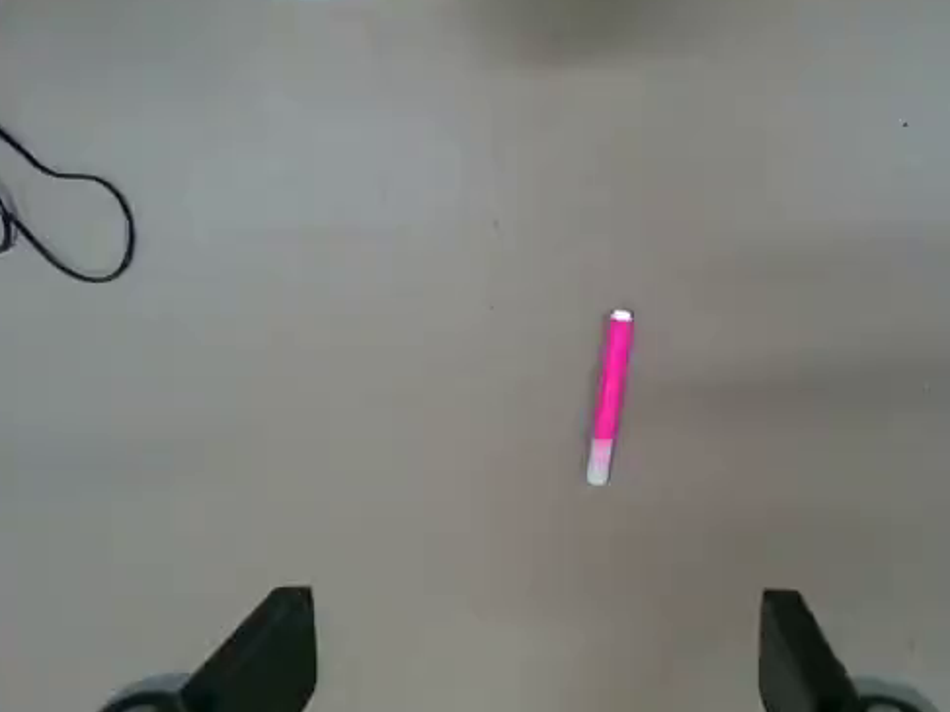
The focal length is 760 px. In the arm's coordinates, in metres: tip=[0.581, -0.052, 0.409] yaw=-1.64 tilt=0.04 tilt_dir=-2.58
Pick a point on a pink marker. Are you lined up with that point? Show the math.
Pink marker: pixel (615, 356)
Where the gripper would land: (568, 337)
Offset right in the picture ≈ 0.034 m
Offset up in the picture ≈ -0.013 m
Picture right, in the arm's axes = (cos(yaw), sin(yaw)) = (cos(-1.64), sin(-1.64)) = (-0.069, -0.998)
Picture up, in the arm's axes = (-sin(yaw), cos(yaw)) = (0.998, -0.069)
Move = offset right · picture right + offset up · picture up = 0.034 · (-0.069, -0.998) + (-0.013) · (0.998, -0.069) = (-0.015, -0.033) m
Goal = tip + move = (0.581, -0.052) + (-0.015, -0.033) = (0.566, -0.085) m
Distance to move = √((-0.015)² + (-0.033)²) = 0.036 m
Lined up (within 0.02 m)? 0.036 ≥ 0.02, so no
